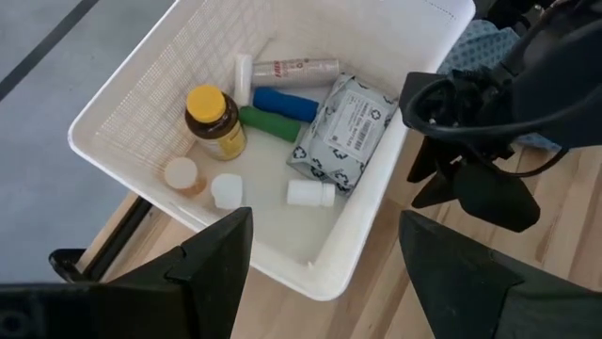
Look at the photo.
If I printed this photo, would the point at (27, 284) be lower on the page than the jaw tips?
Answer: Yes.
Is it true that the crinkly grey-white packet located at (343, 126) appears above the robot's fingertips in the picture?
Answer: Yes.
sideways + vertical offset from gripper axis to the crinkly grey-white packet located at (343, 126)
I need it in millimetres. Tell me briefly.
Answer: You'd move 52 millimeters right and 41 millimeters down.
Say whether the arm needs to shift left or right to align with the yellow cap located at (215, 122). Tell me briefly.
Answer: From what I can see, left.
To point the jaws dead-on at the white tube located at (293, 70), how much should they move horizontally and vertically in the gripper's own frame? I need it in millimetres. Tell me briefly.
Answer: Shift 27 millimeters left and 42 millimeters up.
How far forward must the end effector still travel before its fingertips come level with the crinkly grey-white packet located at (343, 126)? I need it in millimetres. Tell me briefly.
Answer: I'd say 379 millimeters.
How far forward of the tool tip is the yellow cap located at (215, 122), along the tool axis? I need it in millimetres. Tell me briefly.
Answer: It's 293 millimeters.
